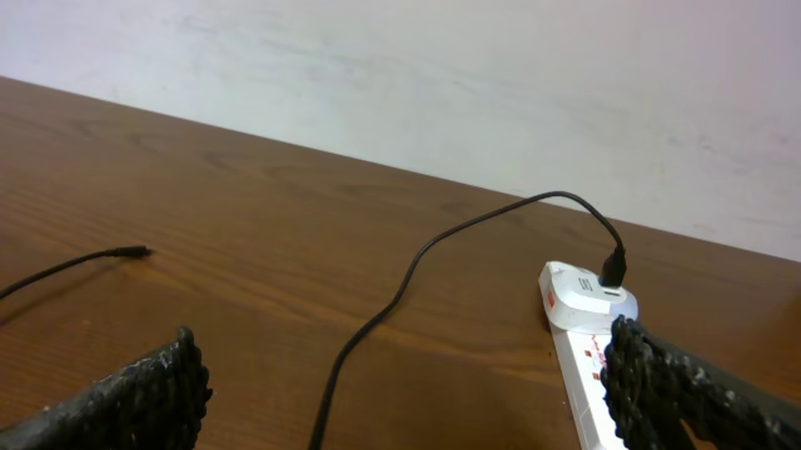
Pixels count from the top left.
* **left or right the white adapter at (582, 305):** Right
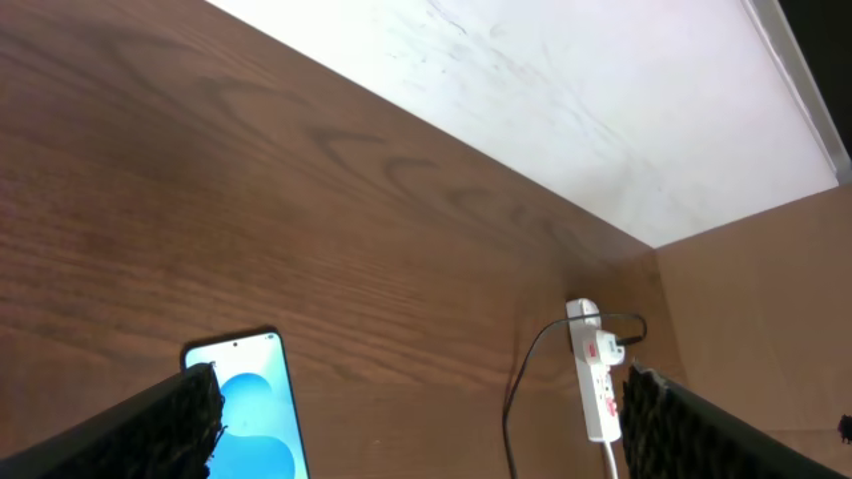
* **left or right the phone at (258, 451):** Left
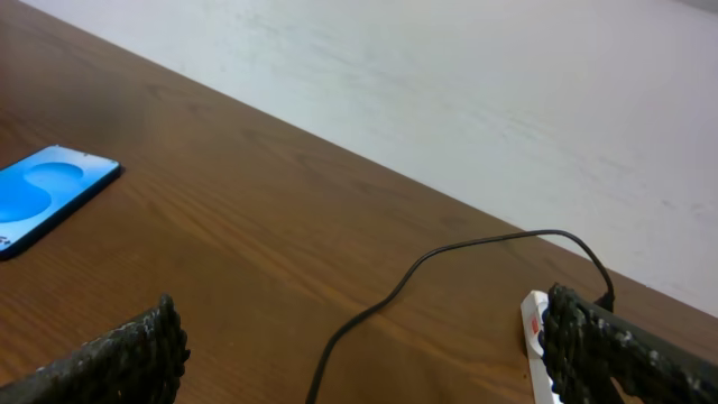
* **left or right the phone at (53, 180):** Left
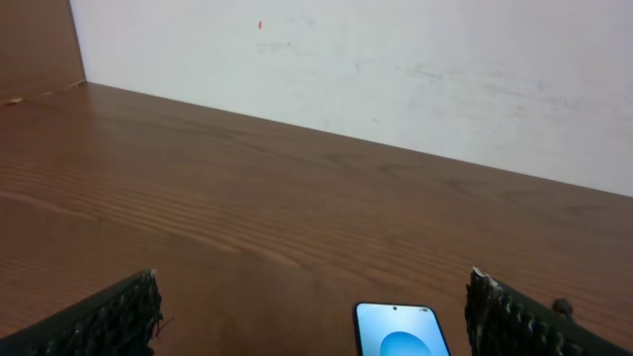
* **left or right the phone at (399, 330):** Right
